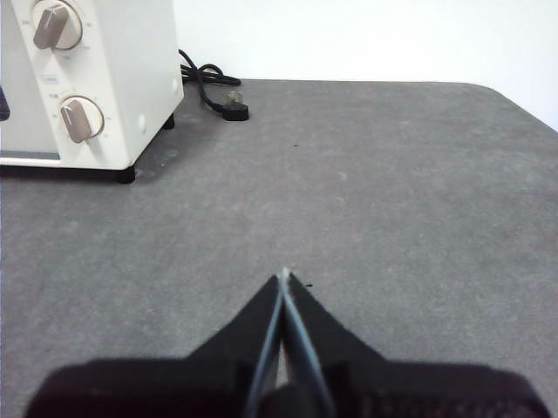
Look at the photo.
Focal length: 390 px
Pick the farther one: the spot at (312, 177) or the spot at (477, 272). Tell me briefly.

The spot at (312, 177).

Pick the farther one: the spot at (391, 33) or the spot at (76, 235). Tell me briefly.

The spot at (391, 33).

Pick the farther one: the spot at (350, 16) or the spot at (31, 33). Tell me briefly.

The spot at (350, 16).

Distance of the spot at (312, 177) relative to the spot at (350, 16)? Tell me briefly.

Around 392 mm, point to point.

